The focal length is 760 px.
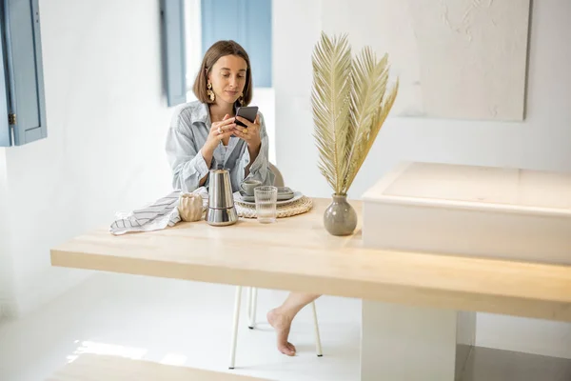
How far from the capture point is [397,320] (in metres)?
2.35

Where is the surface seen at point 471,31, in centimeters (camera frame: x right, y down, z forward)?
(104, -88, 426)

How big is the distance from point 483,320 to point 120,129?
2717 mm

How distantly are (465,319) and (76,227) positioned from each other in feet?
9.30

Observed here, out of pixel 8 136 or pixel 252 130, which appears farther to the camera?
pixel 8 136

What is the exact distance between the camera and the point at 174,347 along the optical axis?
11.7ft

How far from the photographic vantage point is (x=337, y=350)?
3506 mm

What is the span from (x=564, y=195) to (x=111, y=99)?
136 inches

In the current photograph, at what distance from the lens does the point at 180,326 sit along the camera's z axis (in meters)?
3.82

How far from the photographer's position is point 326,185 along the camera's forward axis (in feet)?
15.4

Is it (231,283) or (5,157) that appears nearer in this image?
(231,283)

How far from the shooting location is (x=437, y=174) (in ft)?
8.50

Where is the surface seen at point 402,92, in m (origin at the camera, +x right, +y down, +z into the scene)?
(0.67, -0.56, 4.41)

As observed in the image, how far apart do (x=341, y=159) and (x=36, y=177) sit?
2.42 m

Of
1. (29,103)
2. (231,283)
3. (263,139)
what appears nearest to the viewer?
(231,283)

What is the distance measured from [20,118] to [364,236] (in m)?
2.28

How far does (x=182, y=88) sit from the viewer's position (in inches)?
237

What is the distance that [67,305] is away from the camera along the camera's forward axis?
4.25 m

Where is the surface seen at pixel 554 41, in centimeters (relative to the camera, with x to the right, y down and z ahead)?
(146, -81, 416)

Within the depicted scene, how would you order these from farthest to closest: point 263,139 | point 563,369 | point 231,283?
point 263,139, point 563,369, point 231,283

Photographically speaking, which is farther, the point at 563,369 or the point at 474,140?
the point at 474,140

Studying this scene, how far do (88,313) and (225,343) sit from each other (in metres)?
0.92

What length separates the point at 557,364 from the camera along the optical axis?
2793 mm
